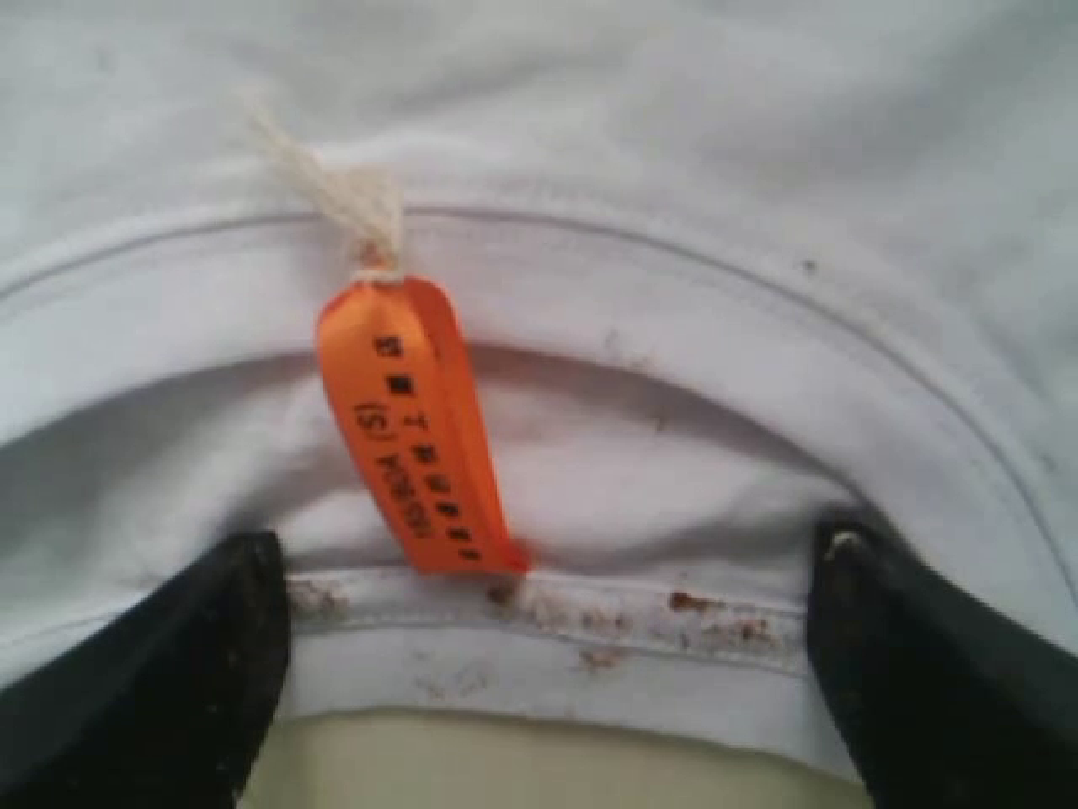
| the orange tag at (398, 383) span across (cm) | 1.7 |
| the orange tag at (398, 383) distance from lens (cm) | 9.6 |
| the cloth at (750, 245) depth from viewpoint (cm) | 10.9 |
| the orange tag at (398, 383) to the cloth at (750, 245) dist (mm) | 49 |
